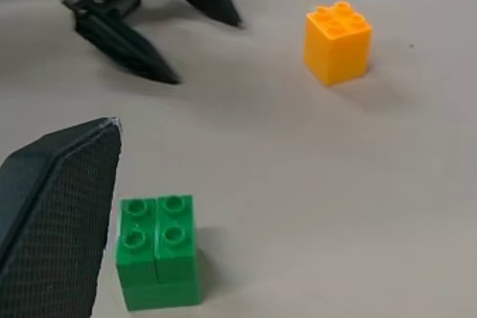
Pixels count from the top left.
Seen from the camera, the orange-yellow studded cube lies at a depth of 33 centimeters.
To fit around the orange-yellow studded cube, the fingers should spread 4 centimeters.
